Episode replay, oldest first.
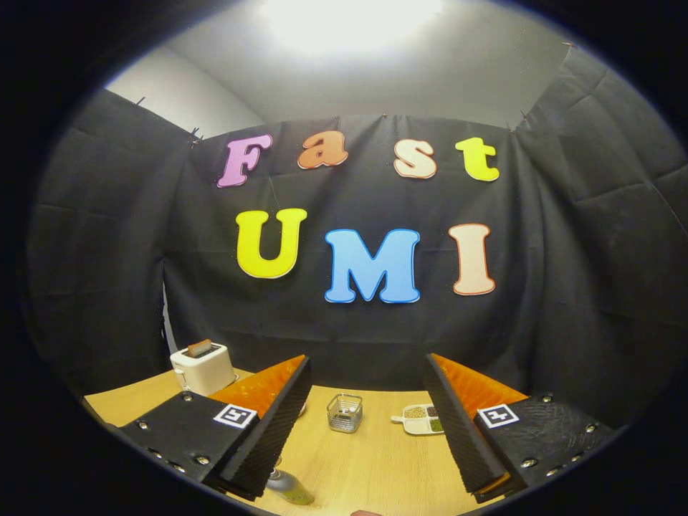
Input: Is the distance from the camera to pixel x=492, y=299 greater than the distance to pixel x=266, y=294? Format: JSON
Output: {"answer": false}
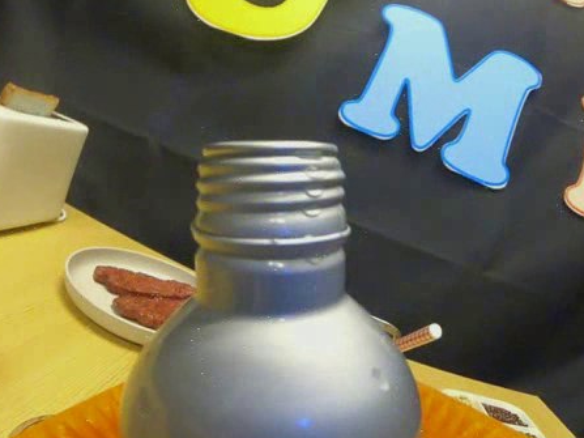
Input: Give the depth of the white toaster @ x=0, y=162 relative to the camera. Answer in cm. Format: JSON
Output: {"answer_cm": 39.3}
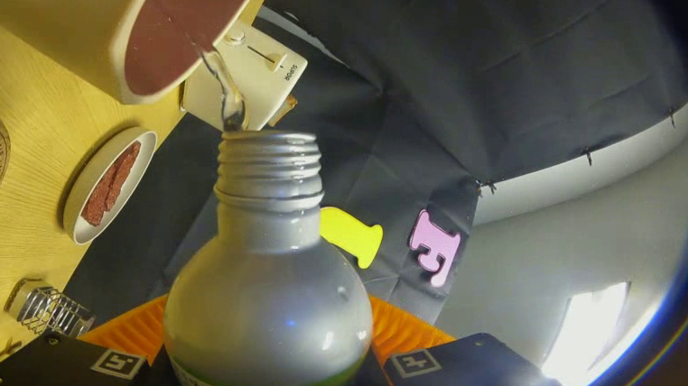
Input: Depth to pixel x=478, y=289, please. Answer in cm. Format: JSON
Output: {"answer_cm": 204.4}
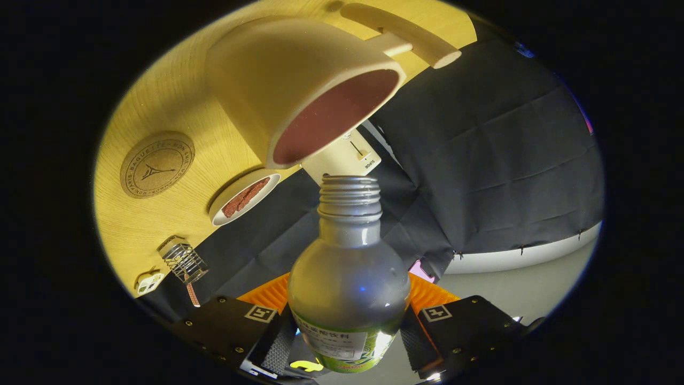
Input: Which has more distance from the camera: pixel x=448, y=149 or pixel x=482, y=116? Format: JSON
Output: {"answer": "pixel x=448, y=149"}
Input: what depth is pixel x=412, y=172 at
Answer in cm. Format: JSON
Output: {"answer_cm": 106.4}
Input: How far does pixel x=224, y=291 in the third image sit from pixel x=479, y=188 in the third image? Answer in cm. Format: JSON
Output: {"answer_cm": 170.0}
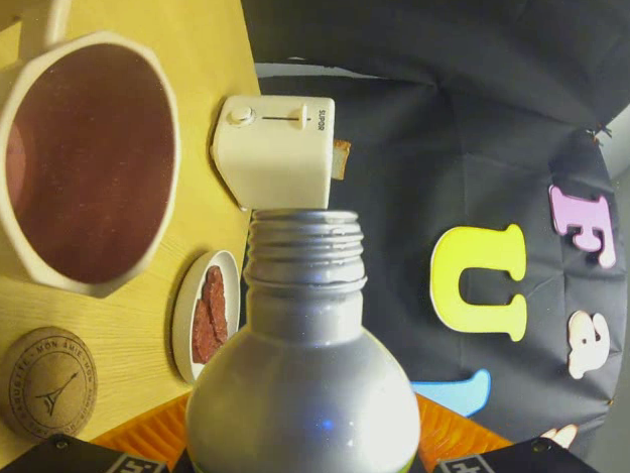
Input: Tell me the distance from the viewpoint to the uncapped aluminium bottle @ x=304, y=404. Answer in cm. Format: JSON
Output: {"answer_cm": 6.5}
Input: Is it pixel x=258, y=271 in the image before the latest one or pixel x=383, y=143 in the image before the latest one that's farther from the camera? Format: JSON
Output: {"answer": "pixel x=383, y=143 in the image before the latest one"}
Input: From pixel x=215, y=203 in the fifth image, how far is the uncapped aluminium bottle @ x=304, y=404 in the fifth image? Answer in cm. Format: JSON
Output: {"answer_cm": 45.2}
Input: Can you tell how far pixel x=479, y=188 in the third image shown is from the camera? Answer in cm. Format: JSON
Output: {"answer_cm": 156.1}
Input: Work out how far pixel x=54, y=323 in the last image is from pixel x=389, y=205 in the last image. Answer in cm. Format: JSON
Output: {"answer_cm": 75.5}
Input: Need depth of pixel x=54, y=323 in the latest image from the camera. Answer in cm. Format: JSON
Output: {"answer_cm": 14.8}
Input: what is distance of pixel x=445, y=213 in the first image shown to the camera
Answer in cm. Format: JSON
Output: {"answer_cm": 80.2}
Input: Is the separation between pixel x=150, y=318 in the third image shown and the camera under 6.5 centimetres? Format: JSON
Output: {"answer": false}
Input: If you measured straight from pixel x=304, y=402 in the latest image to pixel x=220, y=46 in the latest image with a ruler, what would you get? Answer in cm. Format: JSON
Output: {"answer_cm": 54.0}
